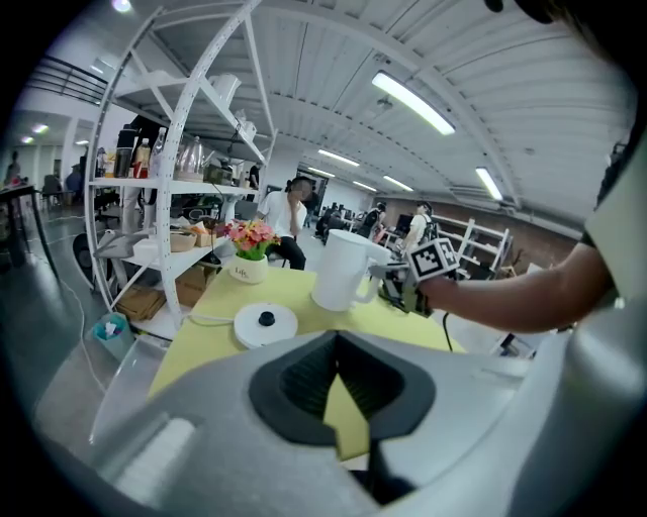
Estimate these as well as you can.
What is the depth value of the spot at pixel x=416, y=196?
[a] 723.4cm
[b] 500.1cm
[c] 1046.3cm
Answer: [b]
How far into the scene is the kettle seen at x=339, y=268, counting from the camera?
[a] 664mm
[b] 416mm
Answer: [b]
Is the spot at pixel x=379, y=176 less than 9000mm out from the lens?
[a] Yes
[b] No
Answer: [a]
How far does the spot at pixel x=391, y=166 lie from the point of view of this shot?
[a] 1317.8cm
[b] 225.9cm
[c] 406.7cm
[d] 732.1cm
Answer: [c]
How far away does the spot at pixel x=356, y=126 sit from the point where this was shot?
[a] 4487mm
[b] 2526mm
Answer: [b]
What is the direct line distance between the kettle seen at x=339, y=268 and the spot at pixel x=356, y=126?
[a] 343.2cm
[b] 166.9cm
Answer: [a]
